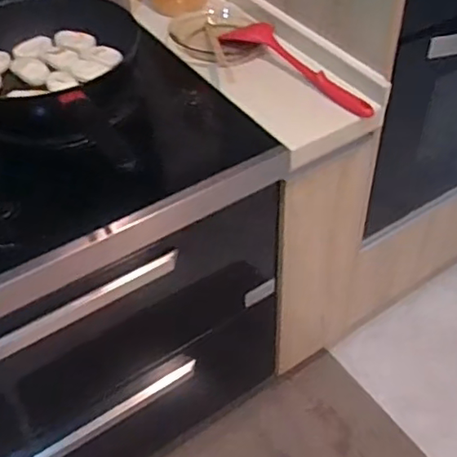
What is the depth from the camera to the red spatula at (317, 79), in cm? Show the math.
Edges: (224, 33), (374, 114)
Real size parallel to the image plane ≈ 30.2 cm
Size in the image = sqrt((374 - 224)^2 + (114 - 33)^2) = 170 px
Focal length ≈ 580 px
Depth = focal length * real size / size in the image = 580 * 30.2 / 170 = 103.0 cm
